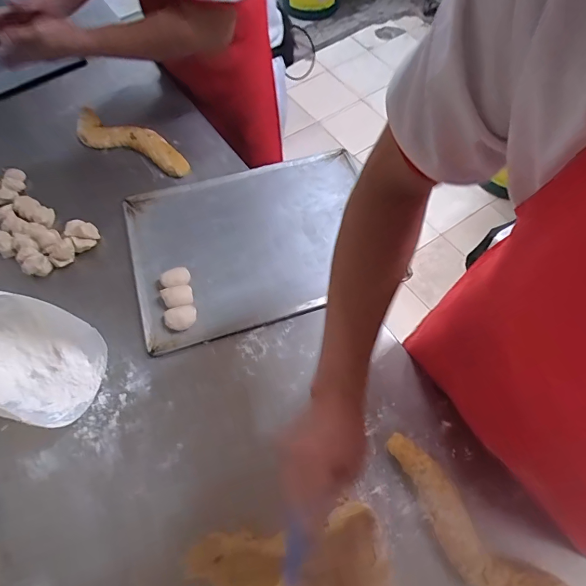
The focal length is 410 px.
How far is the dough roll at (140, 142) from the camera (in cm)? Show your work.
Opposite edges: (76, 126), (190, 166)
Physical size ~ 25.0 cm
Size in the image = sqrt((190 - 76)**2 + (166 - 126)**2) = 121 px
Depth = focal length * physical size / size in the image = 410 * 25.0 / 121 = 84.7 cm
